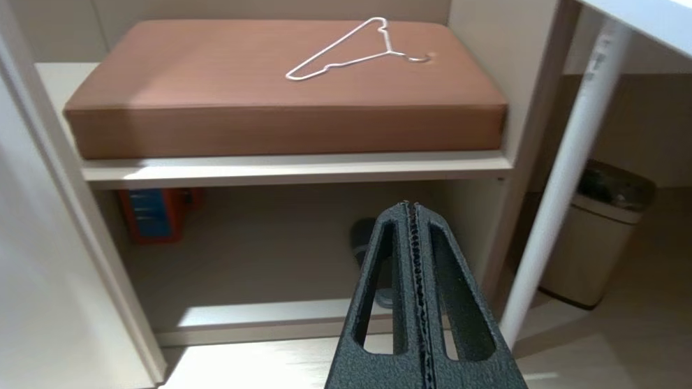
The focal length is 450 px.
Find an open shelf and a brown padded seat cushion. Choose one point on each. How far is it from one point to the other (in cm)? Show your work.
Open shelf: at (294, 167), depth ≈ 72.2 cm
Brown padded seat cushion: at (231, 82), depth ≈ 72.8 cm
Difference across the image ≈ 17.4 cm
Depth difference = 72.8 − 72.2 = 0.6 cm
Total distance = √(difference across the image² + depth difference²) = √(17.4² + 0.6²) = 17.4 cm
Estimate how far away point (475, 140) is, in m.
0.765
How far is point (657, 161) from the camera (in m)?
1.420
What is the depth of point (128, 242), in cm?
107.2
